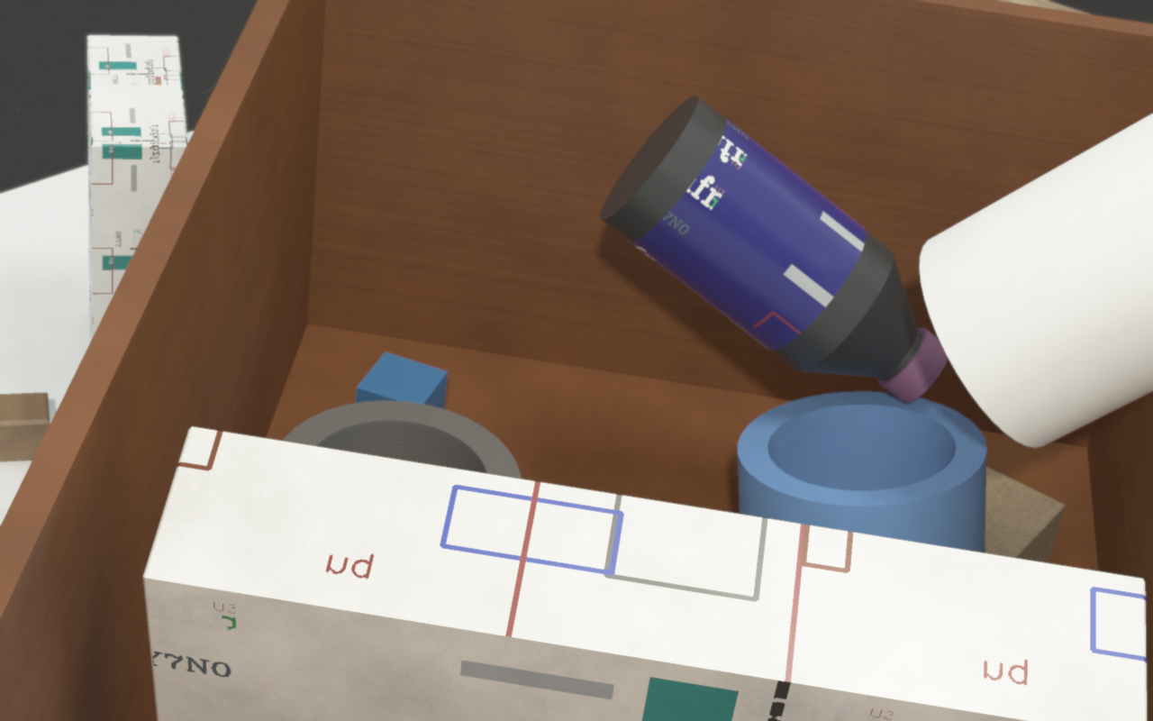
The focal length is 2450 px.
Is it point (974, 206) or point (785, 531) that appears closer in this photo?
point (785, 531)

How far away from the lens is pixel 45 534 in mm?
711

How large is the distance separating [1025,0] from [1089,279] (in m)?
1.34

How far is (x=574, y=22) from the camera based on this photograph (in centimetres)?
106.8

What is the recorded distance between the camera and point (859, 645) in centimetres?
73.7

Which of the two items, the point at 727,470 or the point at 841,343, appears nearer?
the point at 841,343

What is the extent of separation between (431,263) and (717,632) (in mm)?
445

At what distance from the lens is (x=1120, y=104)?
1060 millimetres

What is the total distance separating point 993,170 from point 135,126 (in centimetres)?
37.4

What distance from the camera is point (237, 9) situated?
2.96 m

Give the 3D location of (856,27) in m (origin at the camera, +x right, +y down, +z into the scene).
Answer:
(0.120, -0.143, 1.053)

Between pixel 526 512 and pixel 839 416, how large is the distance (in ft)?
0.99

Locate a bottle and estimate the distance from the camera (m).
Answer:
(771,253), 0.977 m

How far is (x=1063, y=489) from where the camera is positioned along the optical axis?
3.727 feet

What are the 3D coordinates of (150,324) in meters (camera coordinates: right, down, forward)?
(-0.141, -0.012, 0.813)

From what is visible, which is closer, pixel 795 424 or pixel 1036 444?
pixel 1036 444

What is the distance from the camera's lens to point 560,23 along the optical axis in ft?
3.51

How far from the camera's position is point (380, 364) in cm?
110.4
